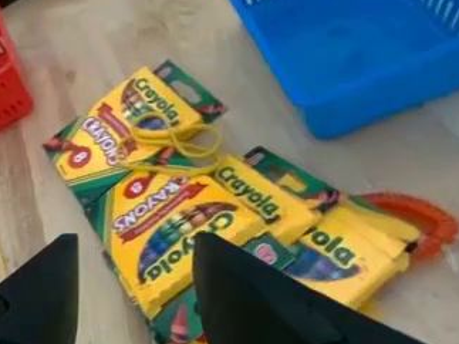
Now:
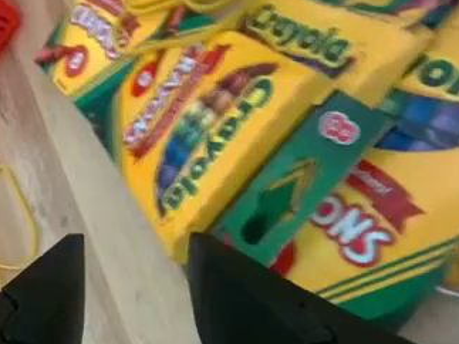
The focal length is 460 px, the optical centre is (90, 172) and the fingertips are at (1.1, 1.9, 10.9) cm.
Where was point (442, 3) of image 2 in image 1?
[328, 201]
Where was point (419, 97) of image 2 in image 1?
[309, 248]
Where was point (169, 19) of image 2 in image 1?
[161, 152]
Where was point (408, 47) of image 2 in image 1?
[309, 219]
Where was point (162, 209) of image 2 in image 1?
[143, 278]
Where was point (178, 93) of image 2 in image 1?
[164, 204]
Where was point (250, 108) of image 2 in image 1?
[217, 228]
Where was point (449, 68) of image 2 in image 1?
[327, 237]
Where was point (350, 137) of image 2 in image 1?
[271, 260]
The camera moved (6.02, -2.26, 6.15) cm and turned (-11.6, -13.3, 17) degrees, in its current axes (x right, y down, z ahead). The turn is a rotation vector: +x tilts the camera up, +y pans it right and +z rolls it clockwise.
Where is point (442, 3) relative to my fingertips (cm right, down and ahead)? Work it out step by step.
In image 1: (328, 201)
Lens distortion: small
With the camera's turn undone = (328, 201) rotated by (11.6, 13.3, -17) degrees = (475, 2)
Parallax in x = 475 - 442 = 33 px
Pixels from centre = 475 - 90 = 385 px
Depth = (focal length * move right - pixels from centre * move ahead) / parallax = (460 * 6.02 - 385 * 6.15) / 33 = (2769.2 - 2367.75) / 33 = 401.45 / 33 = 12.2 cm
Right of the camera ~ 9.5 cm
Down from the camera ~ -4.5 cm
Offset = (right, down, depth) - fingertips = (9.5, -4.5, 12.2) - (1.1, 1.9, 10.9) = (8.4, -6.4, 1.3) cm
Between the fingers? no
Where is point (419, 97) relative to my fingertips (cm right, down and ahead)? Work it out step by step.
In image 1: (309, 248)
Lens distortion: small
With the camera's turn undone = (309, 248) rotated by (11.6, 13.3, -17) degrees = (459, 64)
Parallax in x = 459 - 419 = 40 px
Pixels from centre = 459 - 90 = 369 px
Depth = (focal length * move right - pixels from centre * move ahead) / parallax = (460 * 6.02 - 369 * 6.15) / 40 = (2769.2 - 2269.35) / 40 = 499.85 / 40 = 12.5 cm
Right of the camera ~ 9.1 cm
Down from the camera ~ -2.1 cm
Offset = (right, down, depth) - fingertips = (9.1, -2.1, 12.5) - (1.1, 1.9, 10.9) = (8.0, -4.0, 1.6) cm
Between the fingers? no
